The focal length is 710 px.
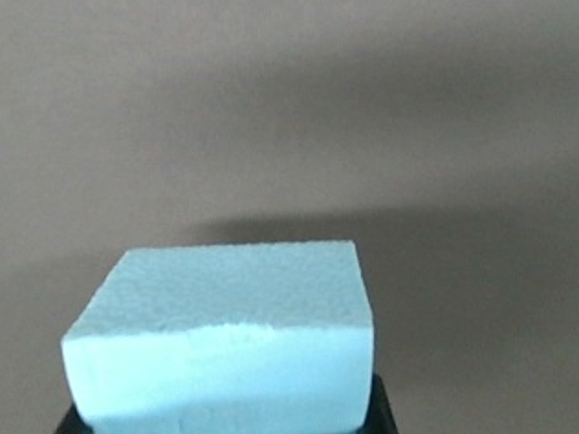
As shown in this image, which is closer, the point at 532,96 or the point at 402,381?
the point at 532,96

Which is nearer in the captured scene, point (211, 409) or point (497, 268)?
point (211, 409)

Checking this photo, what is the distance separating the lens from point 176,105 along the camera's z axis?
22.1cm

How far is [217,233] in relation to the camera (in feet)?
0.770

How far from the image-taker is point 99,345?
0.127 m

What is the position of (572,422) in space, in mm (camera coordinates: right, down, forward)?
(101, 73, 259)

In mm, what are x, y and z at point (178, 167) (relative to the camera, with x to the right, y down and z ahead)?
(-36, -16, 227)

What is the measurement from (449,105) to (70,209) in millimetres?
126

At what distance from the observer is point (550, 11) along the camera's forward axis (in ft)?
0.698

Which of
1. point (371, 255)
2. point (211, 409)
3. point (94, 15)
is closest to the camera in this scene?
point (211, 409)

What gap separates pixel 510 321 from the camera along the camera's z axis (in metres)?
0.246

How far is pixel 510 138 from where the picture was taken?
22.5cm

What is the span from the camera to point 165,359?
128 mm

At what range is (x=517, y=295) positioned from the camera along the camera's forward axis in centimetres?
24.3

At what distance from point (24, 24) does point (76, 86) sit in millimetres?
24

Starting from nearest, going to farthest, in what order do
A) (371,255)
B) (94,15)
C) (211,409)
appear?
(211,409), (94,15), (371,255)

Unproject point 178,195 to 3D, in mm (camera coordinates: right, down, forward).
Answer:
(-36, -7, 230)

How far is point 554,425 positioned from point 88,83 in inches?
7.87

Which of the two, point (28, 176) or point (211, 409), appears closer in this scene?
point (211, 409)

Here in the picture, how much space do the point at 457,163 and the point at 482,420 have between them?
9.6cm

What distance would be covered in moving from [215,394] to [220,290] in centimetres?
2.3

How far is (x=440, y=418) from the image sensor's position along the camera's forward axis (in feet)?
0.845
